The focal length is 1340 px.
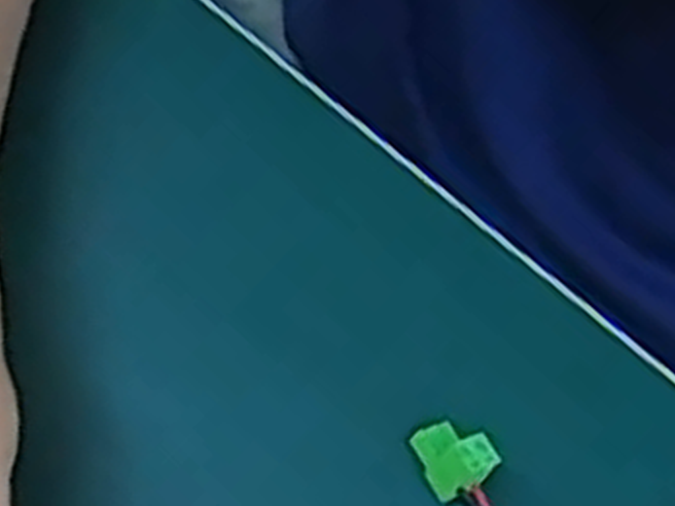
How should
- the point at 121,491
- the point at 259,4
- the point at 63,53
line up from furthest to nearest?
the point at 259,4 → the point at 63,53 → the point at 121,491

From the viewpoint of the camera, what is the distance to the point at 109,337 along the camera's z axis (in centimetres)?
34.3

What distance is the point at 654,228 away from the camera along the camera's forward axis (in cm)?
40.6

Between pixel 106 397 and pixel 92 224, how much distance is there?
0.156 ft

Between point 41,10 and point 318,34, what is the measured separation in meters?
0.166

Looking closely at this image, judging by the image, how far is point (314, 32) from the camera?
0.527m

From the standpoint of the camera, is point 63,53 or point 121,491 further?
point 63,53

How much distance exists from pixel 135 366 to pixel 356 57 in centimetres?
18.8

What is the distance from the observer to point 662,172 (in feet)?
1.267

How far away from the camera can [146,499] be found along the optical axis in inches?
13.10

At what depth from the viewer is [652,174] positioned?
1.274ft

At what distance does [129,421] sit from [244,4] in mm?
259

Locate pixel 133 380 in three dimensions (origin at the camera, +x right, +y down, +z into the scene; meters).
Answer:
(-0.052, 0.032, 0.340)

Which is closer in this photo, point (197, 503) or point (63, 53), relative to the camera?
point (197, 503)

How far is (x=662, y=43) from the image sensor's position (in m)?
0.346

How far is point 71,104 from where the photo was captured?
367 millimetres

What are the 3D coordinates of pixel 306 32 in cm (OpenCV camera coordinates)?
(-1.2, -8.8, 53.3)

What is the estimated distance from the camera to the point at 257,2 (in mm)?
551

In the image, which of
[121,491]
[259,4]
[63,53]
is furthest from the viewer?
[259,4]

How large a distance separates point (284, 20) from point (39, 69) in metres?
0.193

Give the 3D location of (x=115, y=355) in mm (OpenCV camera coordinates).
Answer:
(-57, 26, 341)

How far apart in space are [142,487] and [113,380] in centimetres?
2.8

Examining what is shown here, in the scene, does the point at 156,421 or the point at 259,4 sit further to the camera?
the point at 259,4
